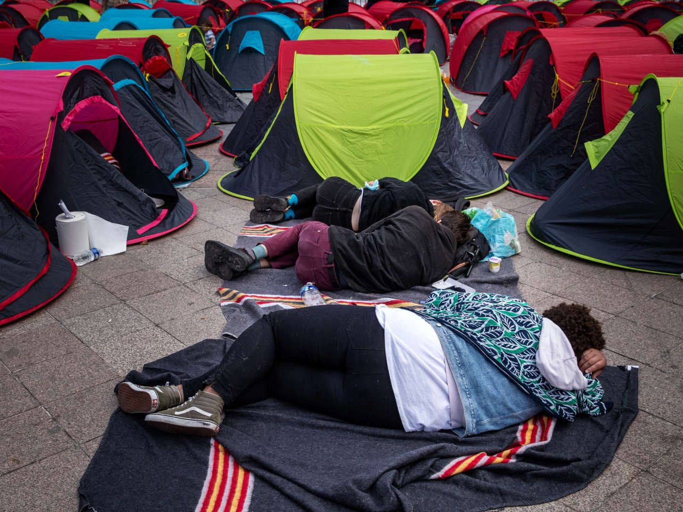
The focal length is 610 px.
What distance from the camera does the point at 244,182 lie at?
6.47 m

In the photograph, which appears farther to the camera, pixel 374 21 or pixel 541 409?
pixel 374 21

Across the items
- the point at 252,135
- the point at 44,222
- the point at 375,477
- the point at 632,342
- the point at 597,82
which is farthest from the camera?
the point at 252,135

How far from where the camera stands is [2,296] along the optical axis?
383 centimetres

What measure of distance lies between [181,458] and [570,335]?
1822mm

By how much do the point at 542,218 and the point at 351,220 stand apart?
172cm

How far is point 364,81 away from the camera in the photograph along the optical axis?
6092mm

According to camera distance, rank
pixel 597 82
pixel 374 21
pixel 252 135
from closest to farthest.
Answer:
pixel 597 82 → pixel 252 135 → pixel 374 21

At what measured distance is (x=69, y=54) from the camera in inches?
336

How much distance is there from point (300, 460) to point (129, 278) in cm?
246

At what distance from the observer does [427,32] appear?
664 inches

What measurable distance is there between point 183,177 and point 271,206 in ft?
6.22

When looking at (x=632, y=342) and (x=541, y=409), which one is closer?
(x=541, y=409)

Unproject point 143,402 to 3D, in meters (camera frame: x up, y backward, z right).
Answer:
(-0.68, -2.80, -0.92)

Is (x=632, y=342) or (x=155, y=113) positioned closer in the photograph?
(x=632, y=342)

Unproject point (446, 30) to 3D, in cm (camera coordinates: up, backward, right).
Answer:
(634, -1716, 296)

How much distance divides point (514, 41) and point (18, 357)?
37.8ft

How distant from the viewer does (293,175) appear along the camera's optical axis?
243 inches

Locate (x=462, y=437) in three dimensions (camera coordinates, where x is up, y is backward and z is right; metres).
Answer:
(-0.83, -2.81, 0.56)

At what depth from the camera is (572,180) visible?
5.46 metres

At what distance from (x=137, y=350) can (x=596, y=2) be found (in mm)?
20623

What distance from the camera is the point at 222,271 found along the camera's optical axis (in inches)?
177

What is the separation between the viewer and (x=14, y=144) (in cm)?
467
